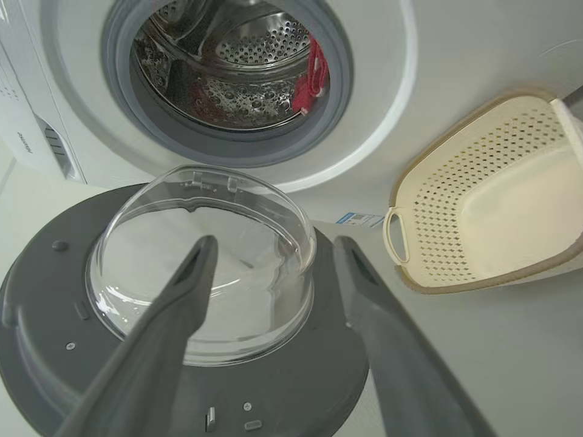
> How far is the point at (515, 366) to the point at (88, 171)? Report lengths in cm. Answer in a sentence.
Measured point to point, the point at (515, 366) and the point at (88, 171) are 74 cm apart.
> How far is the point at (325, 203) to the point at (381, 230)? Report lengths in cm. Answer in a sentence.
Measured point to point, the point at (325, 203) and the point at (381, 230) are 21 cm apart.
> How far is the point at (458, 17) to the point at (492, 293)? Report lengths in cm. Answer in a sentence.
Measured point to point, the point at (458, 17) and the point at (492, 293) are 40 cm apart.
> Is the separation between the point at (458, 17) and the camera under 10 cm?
No.
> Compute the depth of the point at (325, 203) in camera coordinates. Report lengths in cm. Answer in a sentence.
Along the camera's viewing axis, the point at (325, 203) is 63 cm out.
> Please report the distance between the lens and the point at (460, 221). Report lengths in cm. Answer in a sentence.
The point at (460, 221) lies at roughly 55 cm from the camera.
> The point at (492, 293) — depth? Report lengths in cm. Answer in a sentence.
The distance between the camera and the point at (492, 293) comes out to 49 cm.
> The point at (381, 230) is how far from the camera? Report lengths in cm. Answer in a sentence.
The point at (381, 230) is at a depth of 76 cm.
